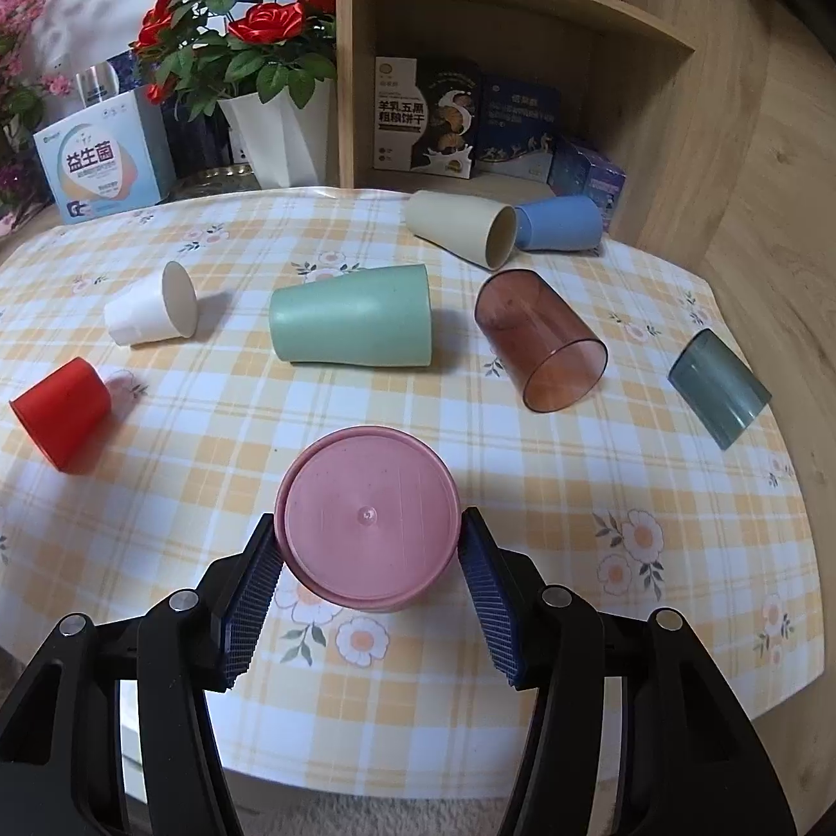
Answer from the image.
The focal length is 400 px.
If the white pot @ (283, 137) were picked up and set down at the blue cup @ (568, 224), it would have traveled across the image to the right.
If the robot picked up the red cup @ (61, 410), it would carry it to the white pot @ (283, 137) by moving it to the right in the frame.
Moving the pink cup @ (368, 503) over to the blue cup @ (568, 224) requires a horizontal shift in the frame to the right.
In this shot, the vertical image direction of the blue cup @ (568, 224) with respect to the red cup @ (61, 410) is up.
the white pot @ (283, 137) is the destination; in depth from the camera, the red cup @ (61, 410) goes farther
